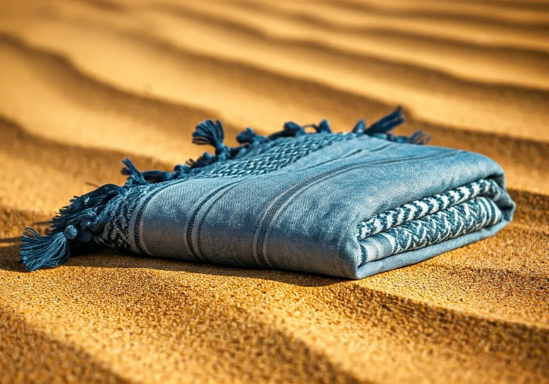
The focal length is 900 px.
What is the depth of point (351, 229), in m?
0.596
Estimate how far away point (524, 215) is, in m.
0.761
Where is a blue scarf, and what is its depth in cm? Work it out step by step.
Pixel: (290, 203)
Edges: (25, 234), (505, 188)
Size in the image = √((505 − 25)² + (234 − 188)²) = 482 px
Actual size ≈ 35.0 cm
Distance = focal length × actual size / size in the image = 900 × 35.0 / 482 = 65.4 cm
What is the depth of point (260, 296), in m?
0.585
